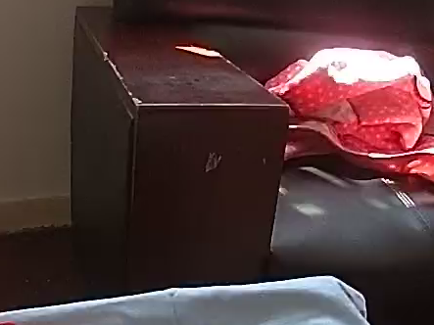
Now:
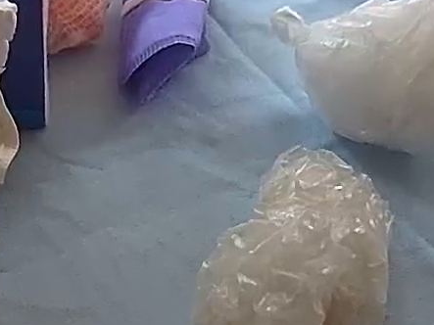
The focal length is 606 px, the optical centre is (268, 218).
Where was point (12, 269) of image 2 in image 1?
out of view
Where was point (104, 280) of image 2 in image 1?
out of view
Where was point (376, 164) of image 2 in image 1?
out of view
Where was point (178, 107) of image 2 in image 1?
out of view
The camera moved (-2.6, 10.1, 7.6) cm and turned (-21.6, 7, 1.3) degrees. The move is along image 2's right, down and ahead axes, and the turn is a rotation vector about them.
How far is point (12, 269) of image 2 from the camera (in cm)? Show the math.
In image 1: out of view, so can't triangulate
Depth: about 15.8 cm
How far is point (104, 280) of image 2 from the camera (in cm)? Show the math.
In image 1: out of view, so can't triangulate
Depth: about 16.3 cm
